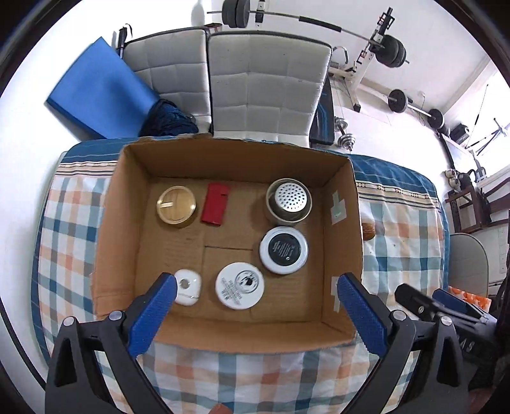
### Is the black label narrower than a width of 100 mm? (yes/no)
Yes

### Looking through the camera, how would the black label at (284, 249) have to move, left/right, up/down and forward/back, to end up at the cardboard box at (296, 315)? Report lengths in millimetres. Roughly is fine. Count right and down and forward as positive.
(+24, +112, -2)

